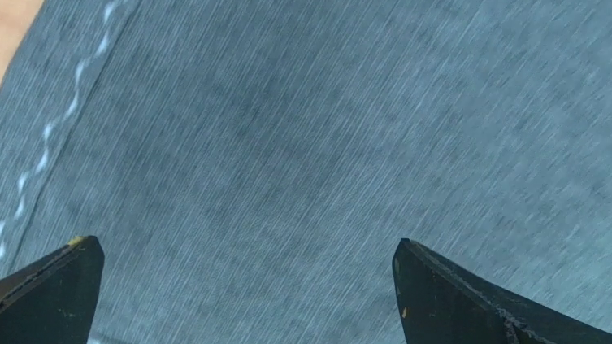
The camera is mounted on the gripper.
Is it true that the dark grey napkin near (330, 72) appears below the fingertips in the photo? no
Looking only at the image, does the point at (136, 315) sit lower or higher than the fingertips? lower
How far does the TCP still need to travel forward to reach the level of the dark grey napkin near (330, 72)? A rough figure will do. 7 cm
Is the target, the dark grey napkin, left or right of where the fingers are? right
